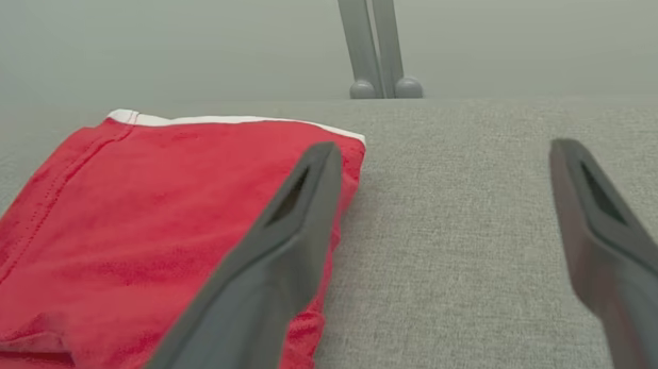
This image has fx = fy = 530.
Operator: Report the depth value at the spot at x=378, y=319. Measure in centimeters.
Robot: From the lens, the spot at x=378, y=319 is about 25.2 centimeters away.
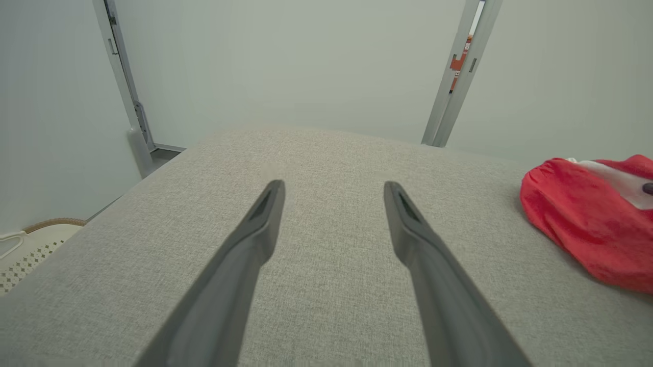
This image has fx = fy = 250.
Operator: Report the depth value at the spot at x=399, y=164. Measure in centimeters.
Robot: From the lens, the spot at x=399, y=164 is about 37.7 centimeters away.
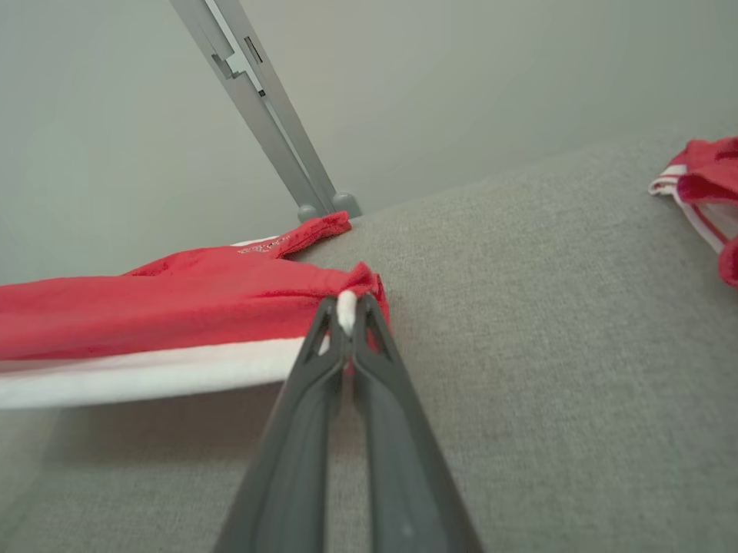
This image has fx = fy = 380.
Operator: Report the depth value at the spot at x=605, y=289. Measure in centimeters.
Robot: From the lens, the spot at x=605, y=289 is about 18.8 centimeters away.
